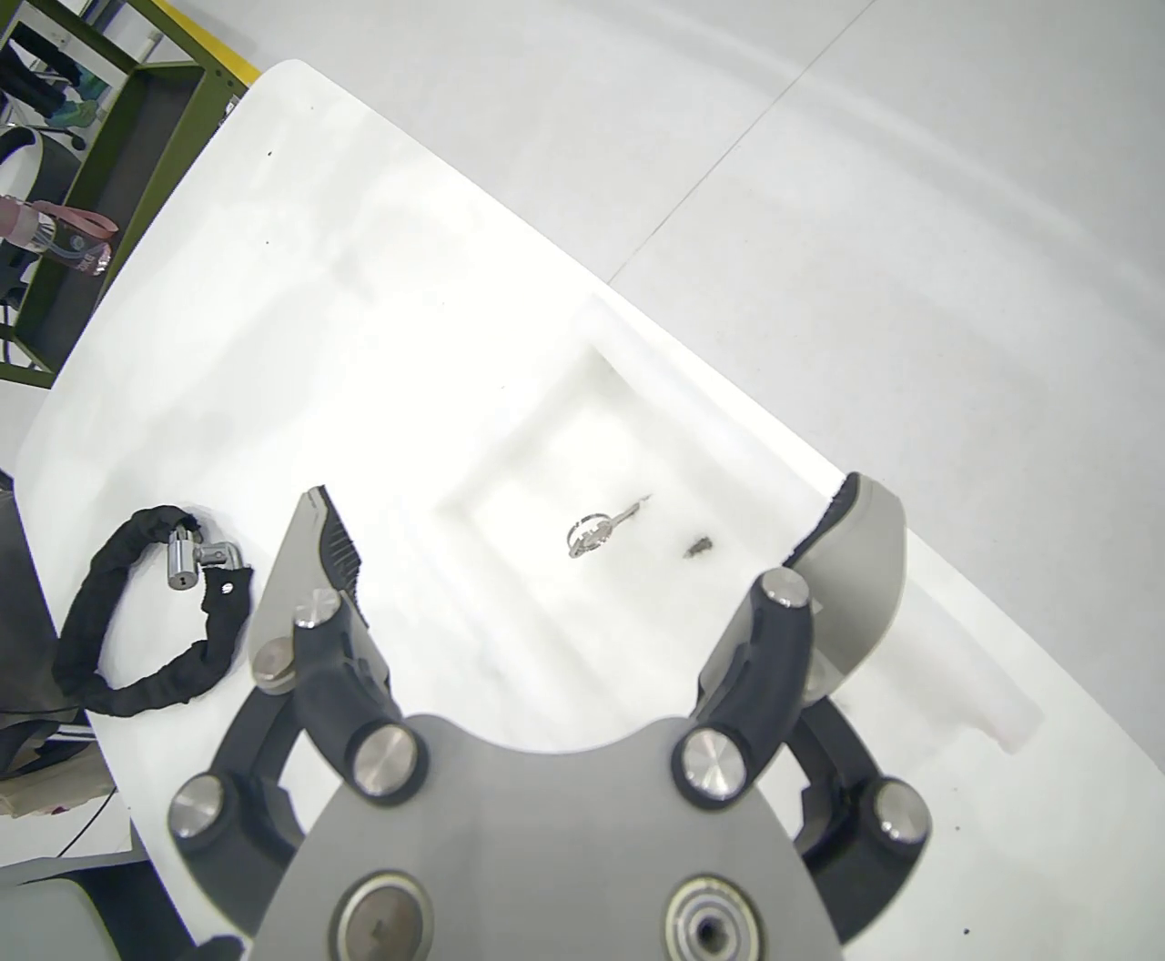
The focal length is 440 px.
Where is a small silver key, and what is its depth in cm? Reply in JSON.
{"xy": [602, 530], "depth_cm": 23.2}
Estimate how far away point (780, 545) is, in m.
0.204
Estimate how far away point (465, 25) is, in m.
1.107
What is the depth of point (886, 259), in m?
0.750
